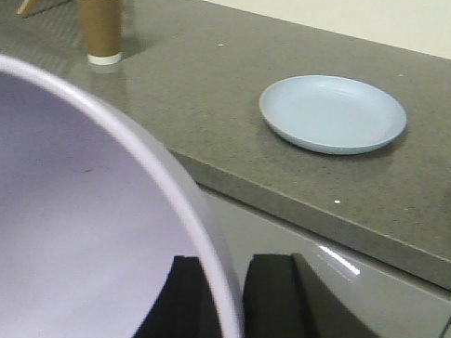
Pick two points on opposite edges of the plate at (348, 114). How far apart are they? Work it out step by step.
Actual span: about 22.5 cm
Edge pixels: (262, 114), (405, 114)
Span in the image = 405 - 262 = 143 px
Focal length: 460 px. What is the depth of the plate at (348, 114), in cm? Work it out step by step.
Distance from the camera = focal length * actual span / span in the image = 460 * 22.5 / 143 = 72.4 cm
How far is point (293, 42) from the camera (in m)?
1.01
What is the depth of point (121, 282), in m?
0.16
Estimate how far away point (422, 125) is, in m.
0.74
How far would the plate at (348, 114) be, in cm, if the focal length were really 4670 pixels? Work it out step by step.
Distance from the camera = focal length * actual span / span in the image = 4670 * 22.5 / 143 = 734.8 cm
